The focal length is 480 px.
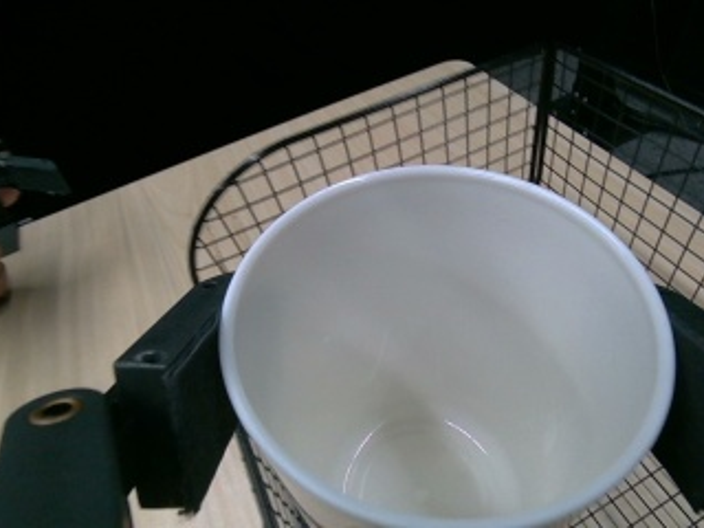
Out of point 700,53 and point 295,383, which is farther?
point 700,53

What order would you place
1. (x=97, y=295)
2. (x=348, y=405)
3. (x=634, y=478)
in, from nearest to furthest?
(x=348, y=405)
(x=634, y=478)
(x=97, y=295)

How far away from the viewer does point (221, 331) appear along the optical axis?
0.228 ft

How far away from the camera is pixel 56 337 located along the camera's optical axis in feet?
1.24

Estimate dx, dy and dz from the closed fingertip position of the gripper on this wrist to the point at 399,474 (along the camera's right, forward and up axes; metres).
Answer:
(-0.004, 0.007, -0.046)

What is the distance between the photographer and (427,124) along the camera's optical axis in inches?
18.24

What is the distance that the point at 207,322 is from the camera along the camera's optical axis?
70 millimetres

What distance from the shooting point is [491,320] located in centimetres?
10.1

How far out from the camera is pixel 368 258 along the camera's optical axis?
0.10 meters

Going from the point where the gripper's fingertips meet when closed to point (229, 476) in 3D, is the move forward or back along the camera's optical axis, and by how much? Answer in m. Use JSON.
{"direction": "forward", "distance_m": 0.170}

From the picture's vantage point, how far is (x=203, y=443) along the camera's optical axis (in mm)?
68

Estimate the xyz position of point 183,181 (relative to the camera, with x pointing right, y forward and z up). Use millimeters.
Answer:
(-167, 486, 82)

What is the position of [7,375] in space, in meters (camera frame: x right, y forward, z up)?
(-0.251, 0.362, -0.081)

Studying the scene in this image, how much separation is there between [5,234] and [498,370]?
20.29 inches

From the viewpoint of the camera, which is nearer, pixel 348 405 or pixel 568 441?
pixel 568 441

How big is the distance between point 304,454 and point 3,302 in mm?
426

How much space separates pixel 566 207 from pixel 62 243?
0.48 metres

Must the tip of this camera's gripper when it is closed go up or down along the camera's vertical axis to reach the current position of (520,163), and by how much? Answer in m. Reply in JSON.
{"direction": "up", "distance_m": 0.092}

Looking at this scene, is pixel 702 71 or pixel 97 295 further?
pixel 702 71

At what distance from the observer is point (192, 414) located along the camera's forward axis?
0.212ft

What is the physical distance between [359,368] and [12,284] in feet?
1.42

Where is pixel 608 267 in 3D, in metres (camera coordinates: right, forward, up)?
(0.042, 0.075, -0.001)

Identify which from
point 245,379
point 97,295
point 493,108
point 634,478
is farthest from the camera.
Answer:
point 493,108

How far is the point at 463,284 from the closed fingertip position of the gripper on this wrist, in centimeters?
1.5

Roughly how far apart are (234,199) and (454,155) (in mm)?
206

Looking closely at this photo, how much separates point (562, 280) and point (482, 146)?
0.37 metres

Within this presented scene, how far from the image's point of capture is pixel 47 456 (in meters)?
0.05
